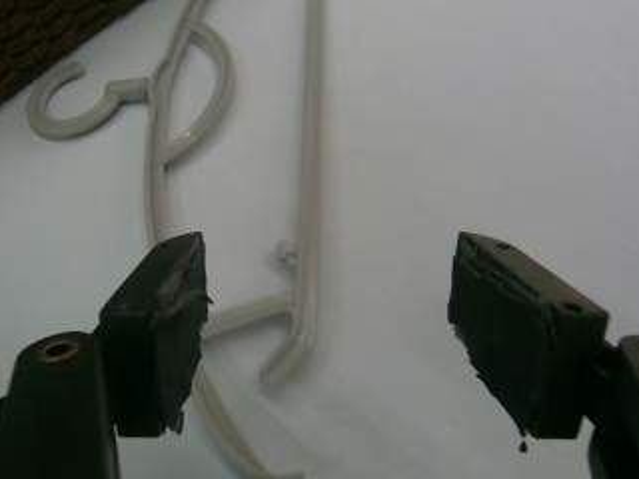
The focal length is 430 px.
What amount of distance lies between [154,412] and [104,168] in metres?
0.207

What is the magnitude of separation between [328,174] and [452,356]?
0.354 feet

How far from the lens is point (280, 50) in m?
0.277

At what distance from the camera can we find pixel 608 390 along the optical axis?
7.0 centimetres

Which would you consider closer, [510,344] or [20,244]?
[510,344]

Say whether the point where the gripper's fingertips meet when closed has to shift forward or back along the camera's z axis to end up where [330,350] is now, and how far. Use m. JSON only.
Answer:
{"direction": "forward", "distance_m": 0.076}

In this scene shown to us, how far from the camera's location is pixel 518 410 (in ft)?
0.264

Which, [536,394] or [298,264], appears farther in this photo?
[298,264]

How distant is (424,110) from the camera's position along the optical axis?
24.8cm

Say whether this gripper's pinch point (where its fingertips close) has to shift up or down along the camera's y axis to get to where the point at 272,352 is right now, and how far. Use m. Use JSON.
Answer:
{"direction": "down", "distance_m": 0.041}

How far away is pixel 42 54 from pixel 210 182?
0.152m

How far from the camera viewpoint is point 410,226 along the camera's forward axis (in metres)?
0.215

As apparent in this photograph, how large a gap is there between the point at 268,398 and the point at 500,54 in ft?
0.769

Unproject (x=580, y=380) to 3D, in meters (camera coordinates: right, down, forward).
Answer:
(0.043, 0.023, 0.074)

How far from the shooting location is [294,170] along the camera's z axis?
233 millimetres

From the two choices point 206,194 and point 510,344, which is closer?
point 510,344

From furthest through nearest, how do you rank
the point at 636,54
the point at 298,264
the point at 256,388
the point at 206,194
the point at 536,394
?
the point at 636,54, the point at 206,194, the point at 298,264, the point at 256,388, the point at 536,394

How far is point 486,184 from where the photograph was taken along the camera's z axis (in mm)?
223

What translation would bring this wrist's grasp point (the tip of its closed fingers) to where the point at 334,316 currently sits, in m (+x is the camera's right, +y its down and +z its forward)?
(0.005, 0.026, 0.083)

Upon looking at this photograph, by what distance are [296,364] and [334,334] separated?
0.021 meters

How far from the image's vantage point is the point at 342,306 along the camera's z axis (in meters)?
0.197

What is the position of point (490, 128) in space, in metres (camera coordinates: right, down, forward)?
(0.092, -0.060, 0.239)

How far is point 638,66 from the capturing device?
0.836ft

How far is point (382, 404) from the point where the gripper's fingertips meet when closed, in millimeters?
91

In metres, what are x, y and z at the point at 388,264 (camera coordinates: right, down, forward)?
(0.032, 0.012, 0.206)

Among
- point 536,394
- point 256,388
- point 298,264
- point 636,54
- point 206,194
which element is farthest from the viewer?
point 636,54

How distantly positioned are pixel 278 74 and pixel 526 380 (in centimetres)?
23.6
